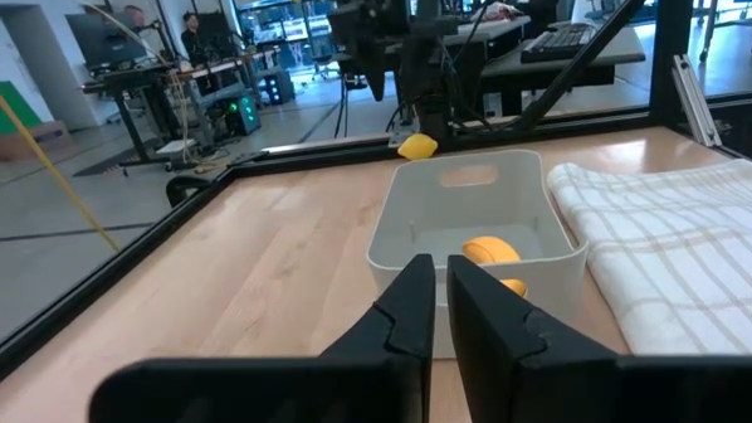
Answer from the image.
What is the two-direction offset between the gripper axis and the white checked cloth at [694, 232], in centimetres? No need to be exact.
It's 23 cm to the right and 8 cm down.
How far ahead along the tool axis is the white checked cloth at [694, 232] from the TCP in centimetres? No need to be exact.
That'd be 21 cm.
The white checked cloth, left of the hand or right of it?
The white checked cloth? right.
